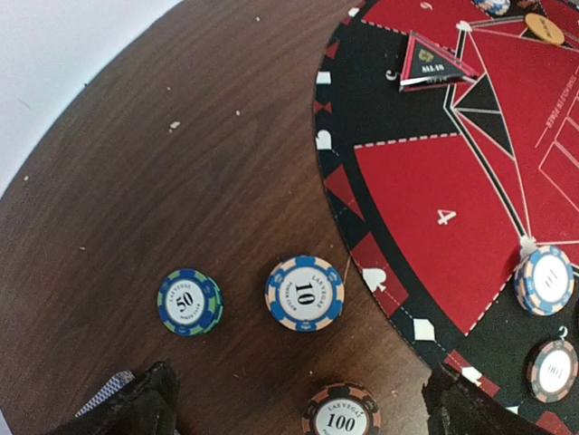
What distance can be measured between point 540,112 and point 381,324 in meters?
0.208

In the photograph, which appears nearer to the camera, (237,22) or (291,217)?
(291,217)

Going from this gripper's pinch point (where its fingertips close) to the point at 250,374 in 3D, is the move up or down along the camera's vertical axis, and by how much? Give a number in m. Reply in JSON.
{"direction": "down", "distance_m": 0.034}

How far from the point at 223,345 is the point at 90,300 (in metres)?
0.119

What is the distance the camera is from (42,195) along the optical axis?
23.7cm

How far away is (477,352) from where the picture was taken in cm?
14.5

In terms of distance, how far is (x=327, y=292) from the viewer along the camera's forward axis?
0.509ft

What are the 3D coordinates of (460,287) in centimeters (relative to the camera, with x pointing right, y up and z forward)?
(9.4, -3.5, 15.7)

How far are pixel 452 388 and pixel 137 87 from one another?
0.329 m

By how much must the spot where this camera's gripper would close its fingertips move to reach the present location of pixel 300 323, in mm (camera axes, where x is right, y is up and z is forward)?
(0, 3, 60)

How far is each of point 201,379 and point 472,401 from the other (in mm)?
156

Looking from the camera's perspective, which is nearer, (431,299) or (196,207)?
(431,299)

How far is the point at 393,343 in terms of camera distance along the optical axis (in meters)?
0.157

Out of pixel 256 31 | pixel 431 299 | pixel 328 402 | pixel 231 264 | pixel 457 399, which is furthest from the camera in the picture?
pixel 256 31

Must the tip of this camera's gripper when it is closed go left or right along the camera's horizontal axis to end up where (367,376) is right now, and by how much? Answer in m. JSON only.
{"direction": "right", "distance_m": 0.038}

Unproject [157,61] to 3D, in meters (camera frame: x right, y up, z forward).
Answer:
(-0.144, 0.169, 0.259)

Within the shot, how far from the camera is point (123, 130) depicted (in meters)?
0.236

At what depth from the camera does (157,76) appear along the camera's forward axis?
25.0 cm

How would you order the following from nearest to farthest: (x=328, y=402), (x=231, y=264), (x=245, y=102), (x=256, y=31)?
(x=328, y=402), (x=231, y=264), (x=245, y=102), (x=256, y=31)

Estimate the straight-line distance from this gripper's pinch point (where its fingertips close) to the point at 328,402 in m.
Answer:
0.057

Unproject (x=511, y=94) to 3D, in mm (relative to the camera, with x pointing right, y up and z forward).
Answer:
(171, 105, 187)

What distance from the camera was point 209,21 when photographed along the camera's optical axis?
266 mm

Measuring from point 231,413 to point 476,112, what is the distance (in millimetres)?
262

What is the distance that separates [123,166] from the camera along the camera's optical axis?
22.3 centimetres

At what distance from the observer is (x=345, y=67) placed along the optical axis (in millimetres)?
214

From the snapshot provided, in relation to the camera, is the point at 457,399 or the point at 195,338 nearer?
the point at 457,399

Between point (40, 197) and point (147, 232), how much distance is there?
0.167 metres
